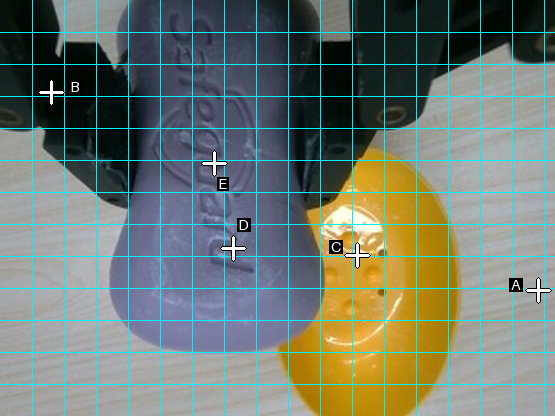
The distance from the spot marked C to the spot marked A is 10.5 centimetres.
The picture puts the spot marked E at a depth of 7.5 centimetres.
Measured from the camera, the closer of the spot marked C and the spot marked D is the spot marked D.
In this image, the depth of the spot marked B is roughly 6.6 centimetres.
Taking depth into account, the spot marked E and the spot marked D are 1.8 centimetres apart.
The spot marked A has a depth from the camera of 20.9 centimetres.
